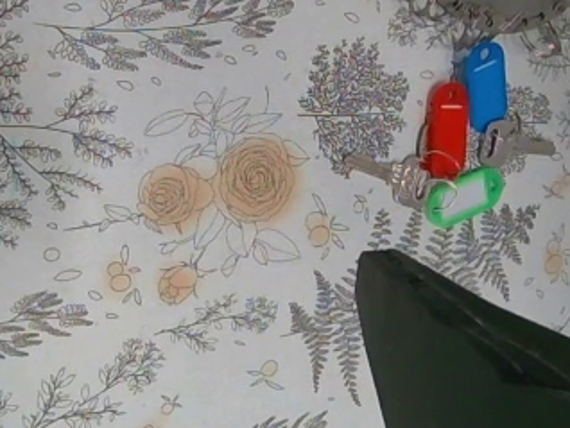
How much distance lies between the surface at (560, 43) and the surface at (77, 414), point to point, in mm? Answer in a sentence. The direct distance between the surface at (560, 43) and the surface at (77, 414) works out to 305 mm.
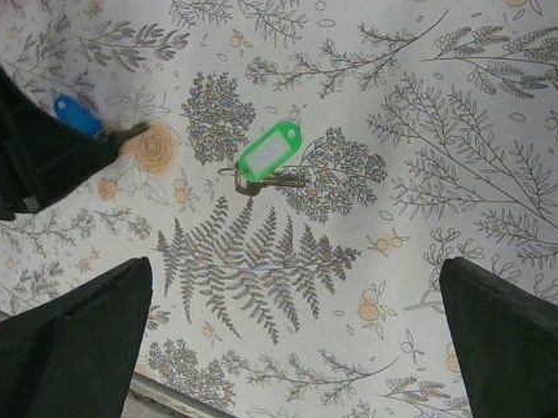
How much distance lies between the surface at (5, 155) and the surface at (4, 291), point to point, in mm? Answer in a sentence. The direct distance between the surface at (5, 155) and the surface at (4, 291) works out to 227 mm.
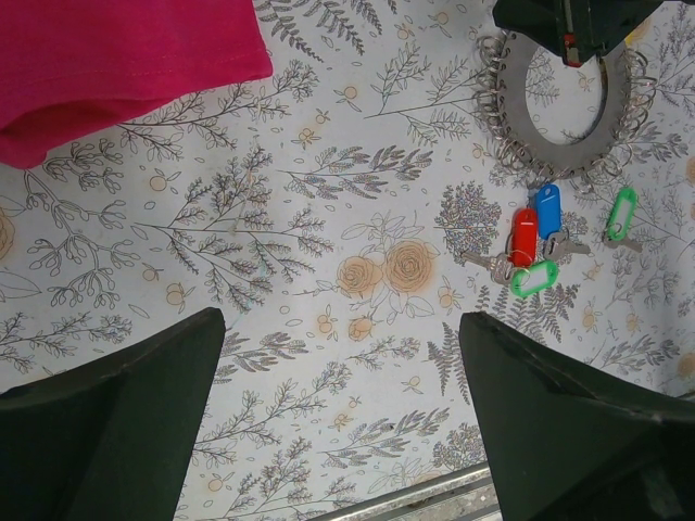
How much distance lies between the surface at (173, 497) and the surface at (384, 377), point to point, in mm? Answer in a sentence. The direct distance between the surface at (173, 497) and the surface at (384, 377) works out to 223 mm.
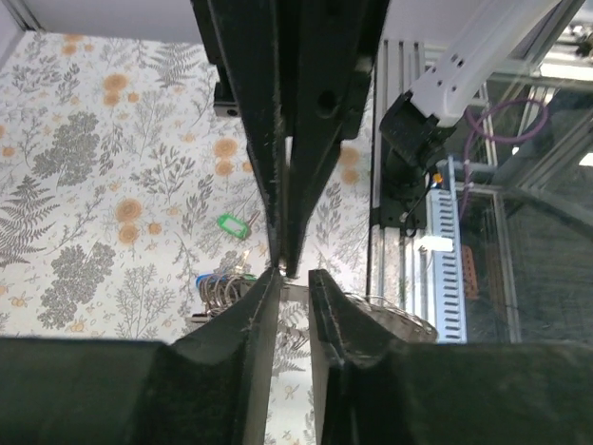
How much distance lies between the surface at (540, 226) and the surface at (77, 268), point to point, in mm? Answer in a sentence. The direct distance between the surface at (540, 226) and the surface at (77, 268) works out to 758 mm.
